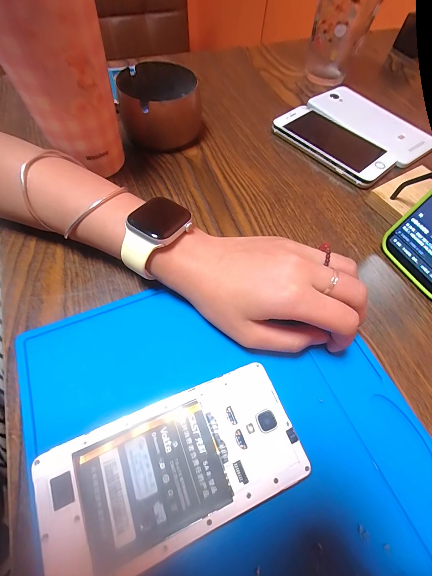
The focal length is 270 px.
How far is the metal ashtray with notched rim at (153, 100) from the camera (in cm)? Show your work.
Edges: (158, 61), (159, 151)
True size across the view ≈ 9.9 cm
Size in the image = √((159 − 158)² + (151 − 61)²) = 90 px
Depth = focal length × true size ÷ size in the image = 270 × 9.9 ÷ 90 = 29.7 cm
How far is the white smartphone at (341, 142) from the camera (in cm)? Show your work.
Edges: (276, 118), (382, 176)
True size across the view ≈ 13.8 cm
Size in the image = √((382 − 276)² + (176 − 118)²) = 121 px
Depth = focal length × true size ÷ size in the image = 270 × 13.8 ÷ 121 = 30.8 cm
